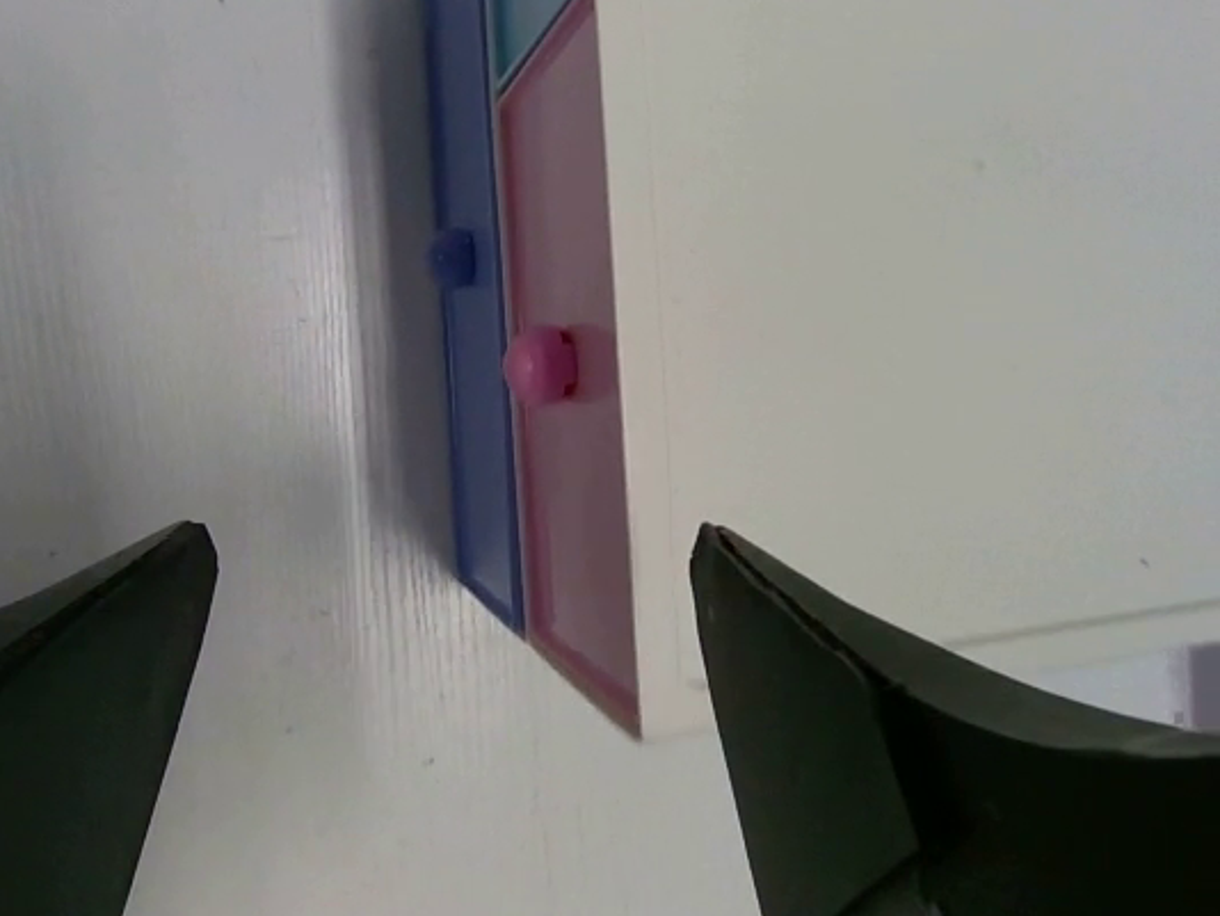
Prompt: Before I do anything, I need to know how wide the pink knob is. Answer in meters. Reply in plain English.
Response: In reality, the pink knob is 0.017 m wide.

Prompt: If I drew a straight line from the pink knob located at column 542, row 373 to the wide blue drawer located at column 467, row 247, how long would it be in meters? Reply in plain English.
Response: From the pink knob located at column 542, row 373 to the wide blue drawer located at column 467, row 247 it is 0.091 m.

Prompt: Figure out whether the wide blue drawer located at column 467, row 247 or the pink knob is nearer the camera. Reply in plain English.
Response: Weighing the pink knob against the wide blue drawer located at column 467, row 247 for camera distance, the nearer is the pink knob.

